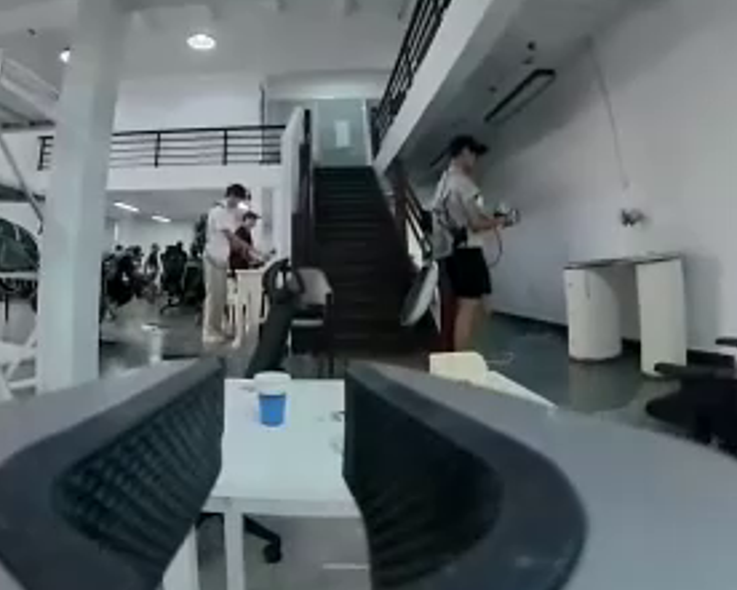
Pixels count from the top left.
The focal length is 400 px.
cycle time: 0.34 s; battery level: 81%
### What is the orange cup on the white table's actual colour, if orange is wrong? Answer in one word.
Blue

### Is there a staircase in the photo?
Yes, there is a dark staircase in the background.

### What's the length of the vector from the surface at (x=76, y=319) to the table near (x=276, y=487)?
155 centimeters.

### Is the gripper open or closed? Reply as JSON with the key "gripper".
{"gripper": "open"}

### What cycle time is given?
0.34 s

### What distance is the surface at (x=599, y=257) from the camera at?
346 centimeters.

